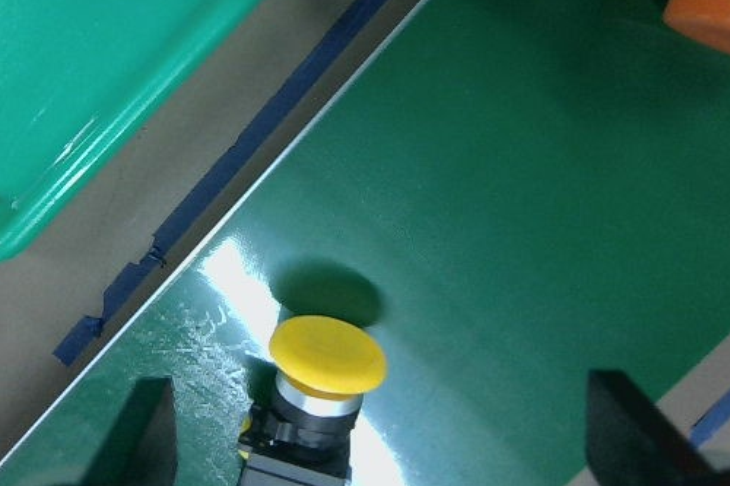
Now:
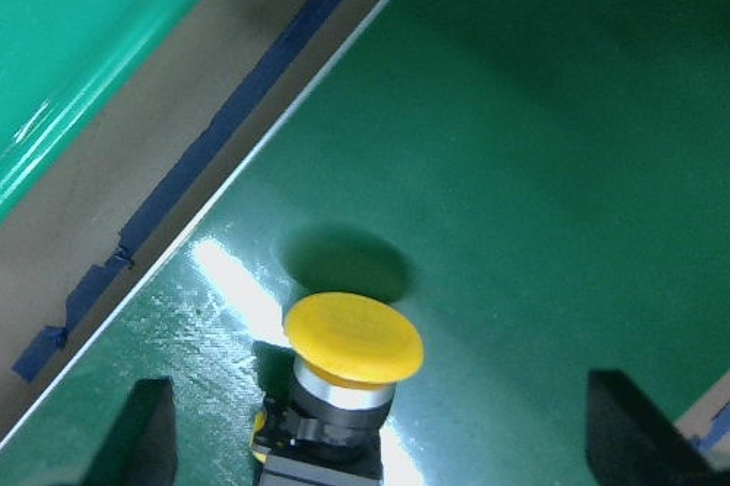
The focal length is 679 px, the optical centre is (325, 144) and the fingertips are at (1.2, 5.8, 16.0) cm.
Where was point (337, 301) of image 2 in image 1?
[316, 323]
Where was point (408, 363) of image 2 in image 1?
[371, 378]
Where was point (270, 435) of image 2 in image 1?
[253, 436]
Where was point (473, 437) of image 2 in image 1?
[434, 448]
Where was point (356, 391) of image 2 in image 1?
[327, 401]
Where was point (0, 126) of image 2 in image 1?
[54, 137]
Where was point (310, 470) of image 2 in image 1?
[285, 468]
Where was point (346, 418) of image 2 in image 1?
[318, 423]
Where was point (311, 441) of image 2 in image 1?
[287, 442]
